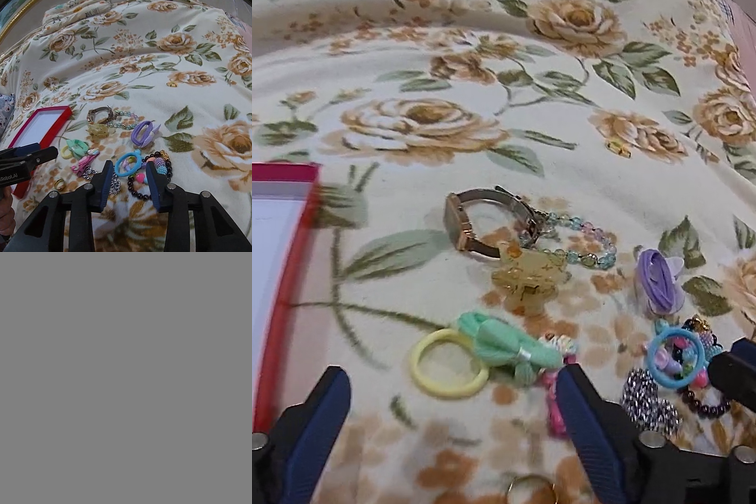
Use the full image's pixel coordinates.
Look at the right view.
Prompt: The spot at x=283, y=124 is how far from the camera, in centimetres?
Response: About 26.5 centimetres

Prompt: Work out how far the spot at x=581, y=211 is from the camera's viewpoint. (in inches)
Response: About 10.8 inches

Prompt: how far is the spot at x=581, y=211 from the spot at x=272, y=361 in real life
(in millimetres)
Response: About 235 millimetres

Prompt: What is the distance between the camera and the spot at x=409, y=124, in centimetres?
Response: About 29.5 centimetres

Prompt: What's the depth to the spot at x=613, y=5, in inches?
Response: About 20.1 inches

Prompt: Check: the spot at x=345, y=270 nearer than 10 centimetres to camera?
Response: No

